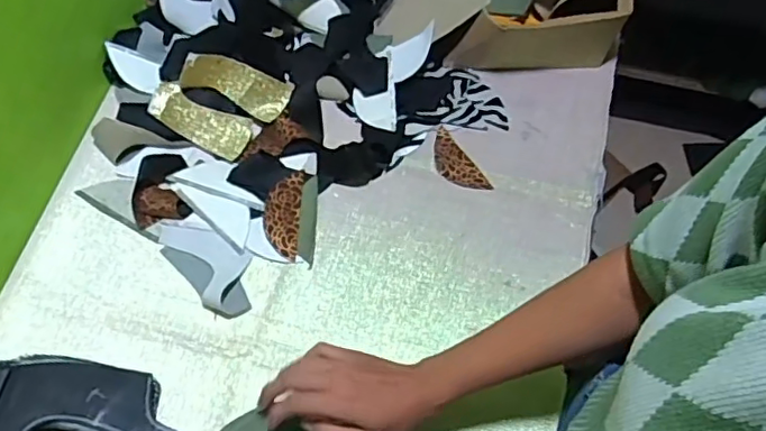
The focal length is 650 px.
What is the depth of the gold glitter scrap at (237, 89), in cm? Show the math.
Endpoints: (185, 63), (286, 106)
True size ~ 12.8 cm
Size in pixels = sqrt((286 - 185)**2 + (106 - 63)**2) = 110 px
Distance from the camera = focal length * true size / size in pixels = 650 * 12.8 / 110 = 75.6 cm
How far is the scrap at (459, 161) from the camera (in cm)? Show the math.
Endpoints: (438, 128), (489, 190)
True size ~ 9.5 cm
Size in pixels = sqrt((489 - 438)**2 + (190 - 128)**2) = 80 px
Distance from the camera = focal length * true size / size in pixels = 650 * 9.5 / 80 = 77.2 cm
